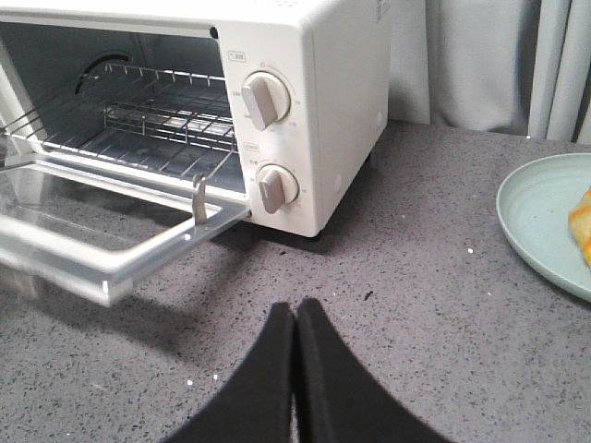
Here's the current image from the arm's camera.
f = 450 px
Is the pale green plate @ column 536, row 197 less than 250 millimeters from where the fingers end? No
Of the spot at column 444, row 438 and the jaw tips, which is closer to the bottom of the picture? The spot at column 444, row 438
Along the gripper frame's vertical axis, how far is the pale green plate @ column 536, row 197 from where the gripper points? Down by 70 millimeters
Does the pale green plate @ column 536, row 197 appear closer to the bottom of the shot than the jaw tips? No
